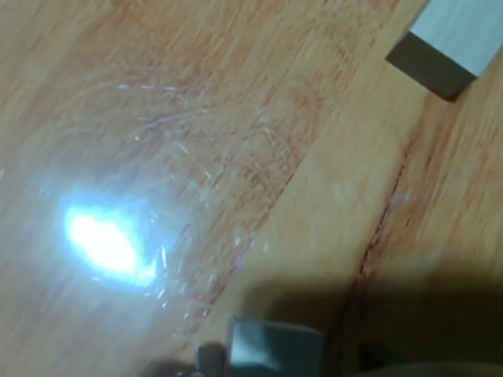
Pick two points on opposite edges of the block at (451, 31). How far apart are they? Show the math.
Actual size ~ 2.9 cm
Endpoints: (422, 11), (491, 60)
Size in pixels = sqrt((491 - 422)**2 + (60 - 11)**2) = 85 px
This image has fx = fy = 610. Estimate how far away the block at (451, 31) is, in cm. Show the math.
Depth = focal length * actual size / size in pixels = 610 * 2.9 / 85 = 20.8 cm
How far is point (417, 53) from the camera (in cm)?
22.3
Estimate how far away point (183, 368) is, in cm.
23.5
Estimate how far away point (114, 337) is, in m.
0.236
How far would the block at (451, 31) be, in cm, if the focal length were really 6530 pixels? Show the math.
Depth = focal length * actual size / size in pixels = 6530 * 2.9 / 85 = 222.8 cm
